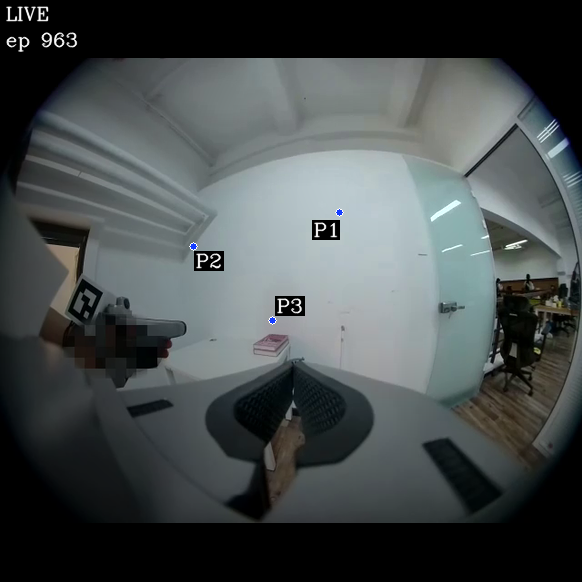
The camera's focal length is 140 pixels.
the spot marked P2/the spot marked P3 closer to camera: the spot marked P3
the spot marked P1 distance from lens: 0.976 meters
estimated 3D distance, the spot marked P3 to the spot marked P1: 1.034 meters
